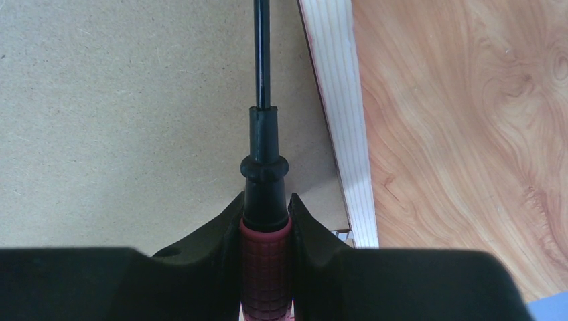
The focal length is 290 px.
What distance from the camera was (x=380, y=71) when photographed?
12.3cm

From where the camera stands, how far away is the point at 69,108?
0.362 feet

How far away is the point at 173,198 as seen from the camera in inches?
5.85

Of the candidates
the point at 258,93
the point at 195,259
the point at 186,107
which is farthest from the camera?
the point at 186,107

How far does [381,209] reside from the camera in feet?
0.616

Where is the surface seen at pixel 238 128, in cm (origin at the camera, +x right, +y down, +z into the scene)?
(-1.8, -1.3, 12.4)

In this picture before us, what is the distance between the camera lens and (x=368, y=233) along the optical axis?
18.8 cm

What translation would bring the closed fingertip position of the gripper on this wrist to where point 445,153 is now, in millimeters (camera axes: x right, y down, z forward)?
(96, -23, 9)

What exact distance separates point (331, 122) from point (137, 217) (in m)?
0.115

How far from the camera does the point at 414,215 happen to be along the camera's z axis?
19.5cm

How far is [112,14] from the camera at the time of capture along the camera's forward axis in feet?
0.299

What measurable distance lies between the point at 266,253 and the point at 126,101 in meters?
0.078

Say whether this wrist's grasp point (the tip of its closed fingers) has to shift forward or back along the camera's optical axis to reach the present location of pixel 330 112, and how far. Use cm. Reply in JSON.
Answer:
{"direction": "back", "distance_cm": 2.7}

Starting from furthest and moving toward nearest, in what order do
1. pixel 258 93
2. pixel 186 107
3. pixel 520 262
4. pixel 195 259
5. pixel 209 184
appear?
pixel 520 262
pixel 209 184
pixel 186 107
pixel 258 93
pixel 195 259

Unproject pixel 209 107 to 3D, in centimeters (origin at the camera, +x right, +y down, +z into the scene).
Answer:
(-2.9, -2.1, 11.6)

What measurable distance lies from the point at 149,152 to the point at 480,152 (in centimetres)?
17.3

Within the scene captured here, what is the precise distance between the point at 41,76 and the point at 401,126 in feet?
0.499

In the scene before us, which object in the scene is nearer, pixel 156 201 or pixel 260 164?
pixel 260 164

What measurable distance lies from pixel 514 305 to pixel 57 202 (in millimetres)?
180

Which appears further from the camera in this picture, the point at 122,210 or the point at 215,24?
the point at 122,210

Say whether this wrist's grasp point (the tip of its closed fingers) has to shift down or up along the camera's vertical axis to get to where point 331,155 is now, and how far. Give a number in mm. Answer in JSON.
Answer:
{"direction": "up", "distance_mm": 21}

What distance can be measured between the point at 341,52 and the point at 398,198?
0.375ft

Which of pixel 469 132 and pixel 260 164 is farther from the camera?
pixel 469 132

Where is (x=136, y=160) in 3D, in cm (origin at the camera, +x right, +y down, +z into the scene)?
(-6.5, 0.1, 13.0)

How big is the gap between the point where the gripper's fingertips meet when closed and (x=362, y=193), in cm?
5.4

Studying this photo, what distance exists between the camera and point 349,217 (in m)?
0.174

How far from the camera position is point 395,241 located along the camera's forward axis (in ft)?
0.703
